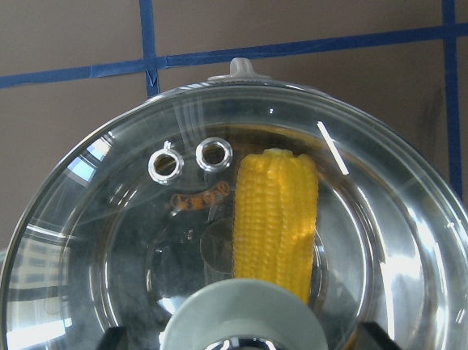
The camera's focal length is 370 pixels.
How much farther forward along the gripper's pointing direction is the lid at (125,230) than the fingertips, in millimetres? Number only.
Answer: 94
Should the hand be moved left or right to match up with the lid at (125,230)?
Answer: left
